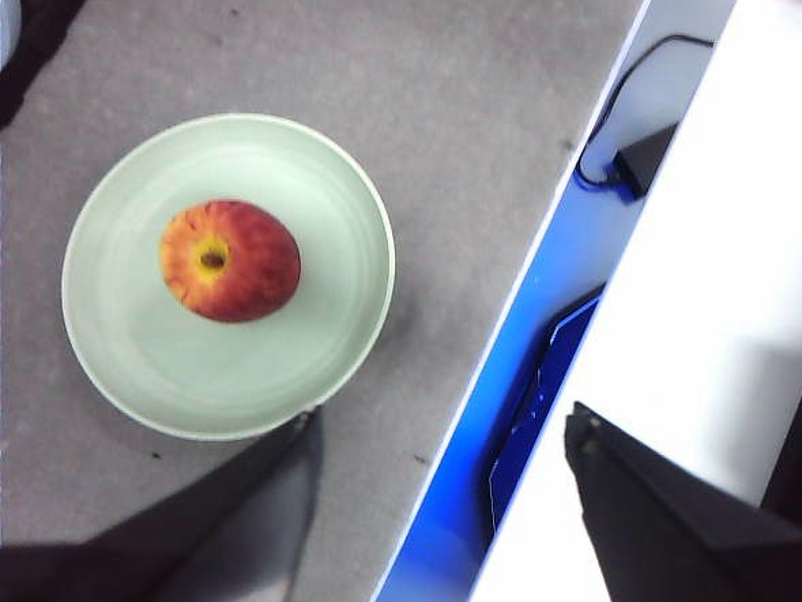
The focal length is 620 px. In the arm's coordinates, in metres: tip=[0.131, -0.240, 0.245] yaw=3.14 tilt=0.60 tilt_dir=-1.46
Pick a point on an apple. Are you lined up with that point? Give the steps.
Apple: pixel (230, 262)
Spot straight below the gripper: (479, 440)
Offset right in the image ≈ -0.127 m
Offset up in the image ≈ 0.093 m
Image right, in the arm's axes = (cos(yaw), sin(yaw)) = (cos(3.14), sin(3.14)) = (-1.000, 0.002)
Image up, in the arm's axes = (-sin(yaw), cos(yaw)) = (-0.002, -1.000)
Move = offset right × image right + offset up × image up = -0.127 × (-1.000, 0.002) + 0.093 × (-0.002, -1.000) = (0.127, -0.093) m
Goal = tip + move = (0.131, -0.240) + (0.127, -0.093) = (0.258, -0.333) m
Distance to move = √(0.127² + (-0.093)²) = 0.157 m
Lined up (within 0.02 m)? 0.157 ≥ 0.02, so no
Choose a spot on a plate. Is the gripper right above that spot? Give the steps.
Plate: pixel (164, 365)
Spot straight below the gripper: (479, 440)
Offset right in the image ≈ -0.190 m
Offset up in the image ≈ 0.047 m
Image right, in the arm's axes = (cos(yaw), sin(yaw)) = (cos(3.14), sin(3.14)) = (-1.000, 0.002)
Image up, in the arm's axes = (-sin(yaw), cos(yaw)) = (-0.002, -1.000)
Move = offset right × image right + offset up × image up = -0.190 × (-1.000, 0.002) + 0.047 × (-0.002, -1.000) = (0.190, -0.047) m
Goal = tip + move = (0.131, -0.240) + (0.190, -0.047) = (0.321, -0.287) m
Distance to move = √(0.190² + (-0.047)²) = 0.196 m
Lined up (within 0.02 m)? 0.196 ≥ 0.02, so no
